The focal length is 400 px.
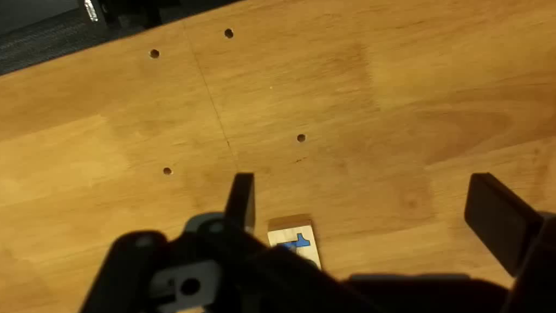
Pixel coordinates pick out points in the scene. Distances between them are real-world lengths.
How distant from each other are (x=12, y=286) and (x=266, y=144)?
412 mm

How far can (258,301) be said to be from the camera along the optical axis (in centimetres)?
9.3

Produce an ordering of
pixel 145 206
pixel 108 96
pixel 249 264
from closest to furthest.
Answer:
pixel 249 264
pixel 108 96
pixel 145 206

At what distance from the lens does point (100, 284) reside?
0.092 m

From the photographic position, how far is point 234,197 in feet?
0.447

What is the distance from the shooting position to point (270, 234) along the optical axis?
0.476m

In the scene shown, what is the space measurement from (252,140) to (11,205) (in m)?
0.317

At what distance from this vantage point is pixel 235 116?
431 millimetres

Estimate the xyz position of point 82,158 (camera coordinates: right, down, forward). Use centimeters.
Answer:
(-22.5, 0.2, 46.9)

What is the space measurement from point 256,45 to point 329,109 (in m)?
0.100

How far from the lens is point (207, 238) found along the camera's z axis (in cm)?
11.0

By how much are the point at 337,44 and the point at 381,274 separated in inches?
11.34

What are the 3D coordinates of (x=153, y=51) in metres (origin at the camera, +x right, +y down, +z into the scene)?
(-0.129, -0.108, 0.413)

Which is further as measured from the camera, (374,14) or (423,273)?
(423,273)

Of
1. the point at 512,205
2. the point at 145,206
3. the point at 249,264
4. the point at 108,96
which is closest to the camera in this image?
the point at 249,264

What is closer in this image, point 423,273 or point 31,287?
point 423,273

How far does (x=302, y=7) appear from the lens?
38.0 centimetres

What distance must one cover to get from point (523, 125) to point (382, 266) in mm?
228

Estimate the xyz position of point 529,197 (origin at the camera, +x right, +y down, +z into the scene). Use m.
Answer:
(0.282, 0.046, 0.438)

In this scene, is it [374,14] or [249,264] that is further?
[374,14]

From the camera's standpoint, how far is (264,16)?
387 millimetres

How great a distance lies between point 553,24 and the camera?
1.198 ft
